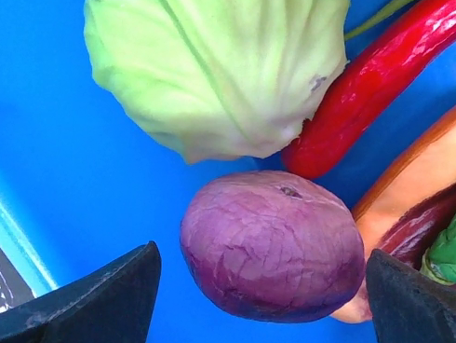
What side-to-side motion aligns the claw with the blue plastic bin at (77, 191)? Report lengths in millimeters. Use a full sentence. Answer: For the fingers to line up with the blue plastic bin at (77, 191), the hand should shift 65 millimeters to the left.
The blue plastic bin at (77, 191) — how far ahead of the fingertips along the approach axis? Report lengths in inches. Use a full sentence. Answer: The gripper's remaining advance to be level with the blue plastic bin at (77, 191) is 0.5 inches.
